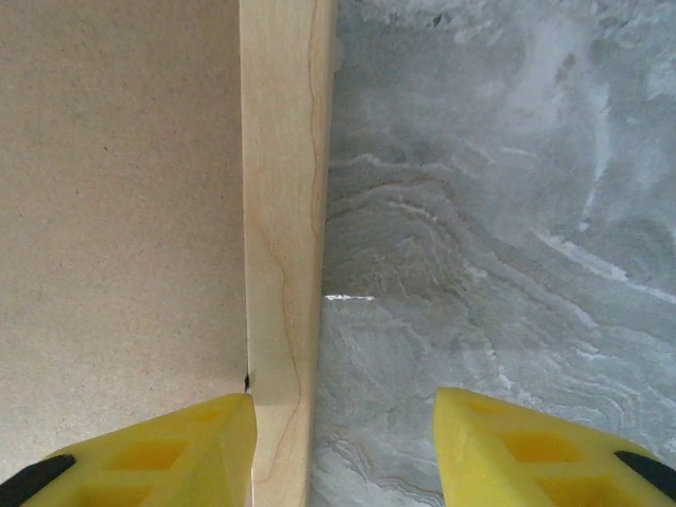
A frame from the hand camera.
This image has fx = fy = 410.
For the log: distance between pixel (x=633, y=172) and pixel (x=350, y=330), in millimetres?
73 millimetres
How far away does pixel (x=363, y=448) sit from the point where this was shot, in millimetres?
125 millimetres
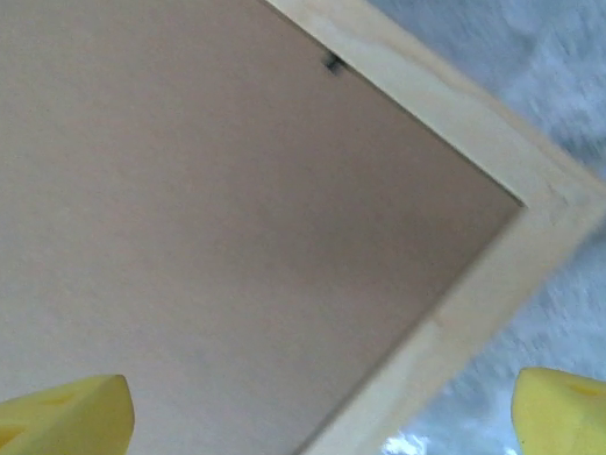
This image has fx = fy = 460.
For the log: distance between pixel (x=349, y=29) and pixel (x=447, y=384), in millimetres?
110 millimetres
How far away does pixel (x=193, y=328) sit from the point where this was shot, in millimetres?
156 millimetres
